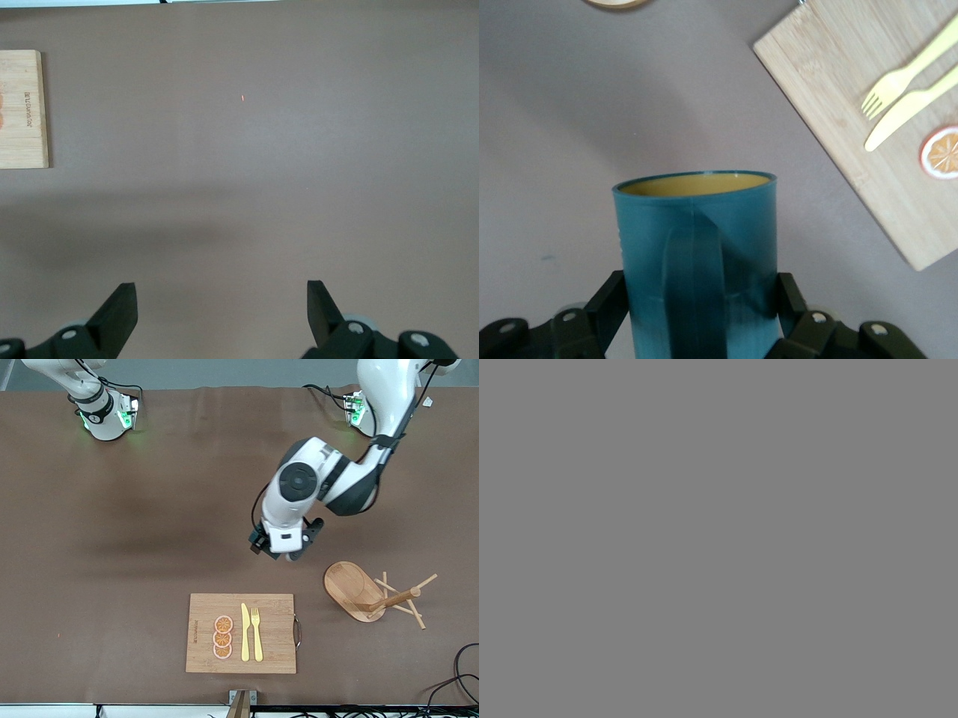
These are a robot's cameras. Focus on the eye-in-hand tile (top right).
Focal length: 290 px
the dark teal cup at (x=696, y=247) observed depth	10 centimeters
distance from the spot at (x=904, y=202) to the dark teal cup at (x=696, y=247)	31 centimeters
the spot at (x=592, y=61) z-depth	31 centimeters
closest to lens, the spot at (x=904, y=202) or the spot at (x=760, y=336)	The spot at (x=760, y=336)
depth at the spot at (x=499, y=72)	32 centimeters
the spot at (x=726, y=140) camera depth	33 centimeters
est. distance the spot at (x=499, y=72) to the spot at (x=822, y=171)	38 centimeters
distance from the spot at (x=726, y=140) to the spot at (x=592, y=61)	17 centimeters
